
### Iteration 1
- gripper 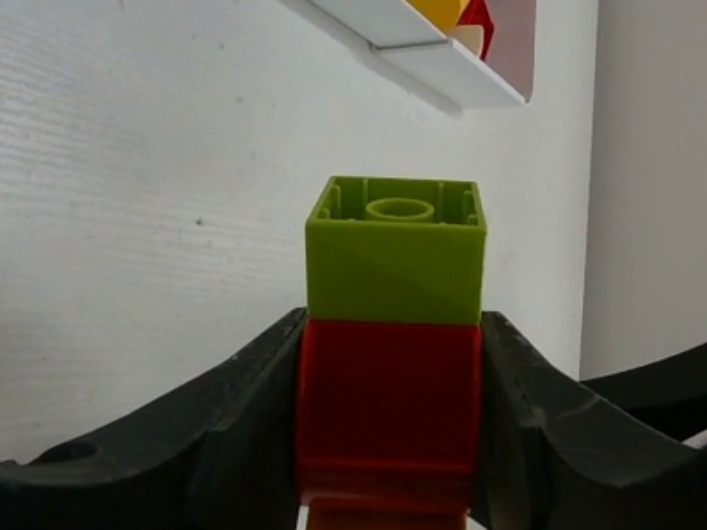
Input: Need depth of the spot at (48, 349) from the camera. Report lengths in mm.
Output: 198 millimetres
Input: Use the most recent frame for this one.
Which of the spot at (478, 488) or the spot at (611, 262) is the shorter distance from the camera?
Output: the spot at (478, 488)

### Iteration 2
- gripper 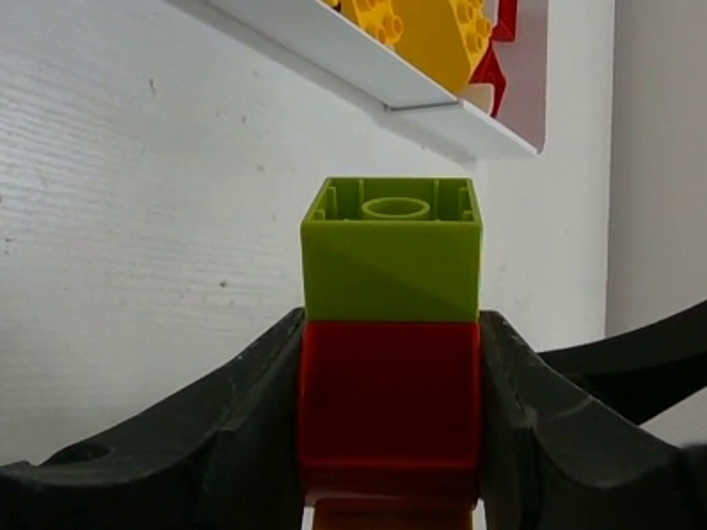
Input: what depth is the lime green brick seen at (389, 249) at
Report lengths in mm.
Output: 122 millimetres
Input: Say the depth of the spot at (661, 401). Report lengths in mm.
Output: 199 millimetres
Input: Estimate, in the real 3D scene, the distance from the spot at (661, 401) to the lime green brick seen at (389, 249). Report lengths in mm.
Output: 123 millimetres
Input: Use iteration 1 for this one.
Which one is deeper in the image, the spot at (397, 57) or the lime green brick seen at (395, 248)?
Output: the spot at (397, 57)
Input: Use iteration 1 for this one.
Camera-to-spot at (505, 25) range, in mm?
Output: 439 millimetres
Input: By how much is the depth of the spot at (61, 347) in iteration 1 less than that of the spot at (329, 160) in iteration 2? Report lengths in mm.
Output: 114 millimetres
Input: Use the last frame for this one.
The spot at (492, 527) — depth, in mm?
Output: 113 millimetres
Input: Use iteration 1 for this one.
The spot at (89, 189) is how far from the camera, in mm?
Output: 206 millimetres
